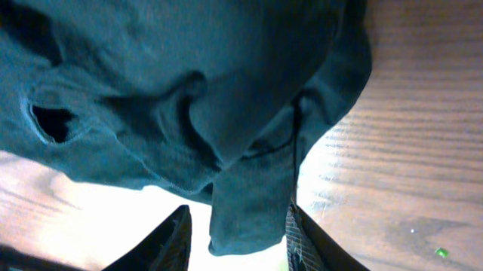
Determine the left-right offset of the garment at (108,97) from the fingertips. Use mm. Left 69 millimeters
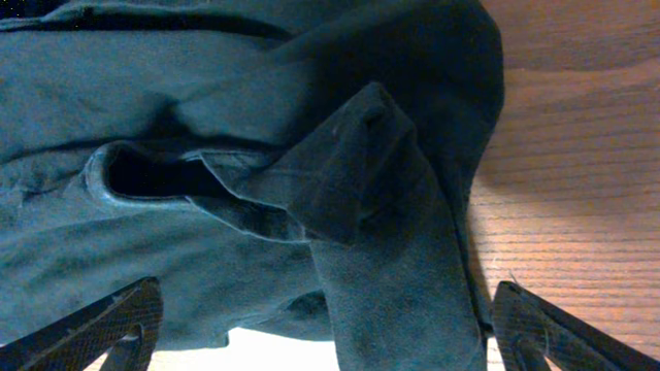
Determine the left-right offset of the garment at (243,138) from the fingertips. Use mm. Left 37 millimeters
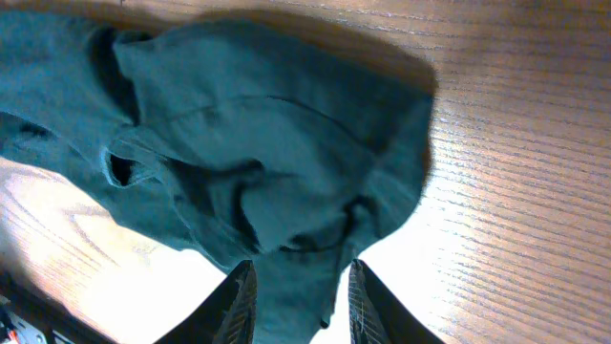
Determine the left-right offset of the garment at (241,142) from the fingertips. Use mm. Left 32 millimeters
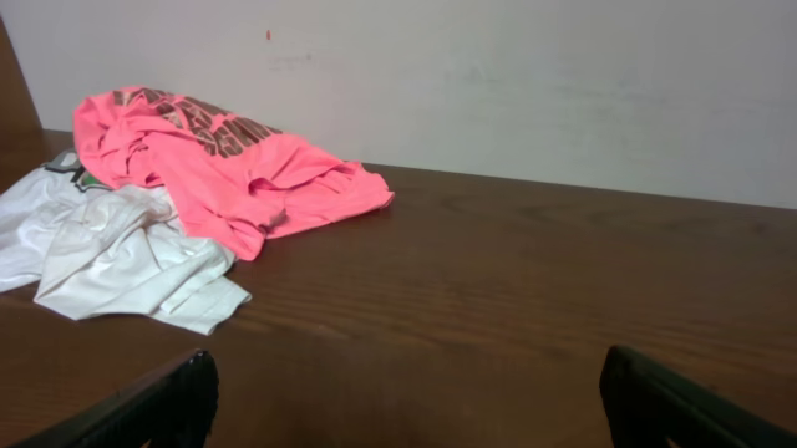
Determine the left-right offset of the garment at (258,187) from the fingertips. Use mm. Left 166 millimeters
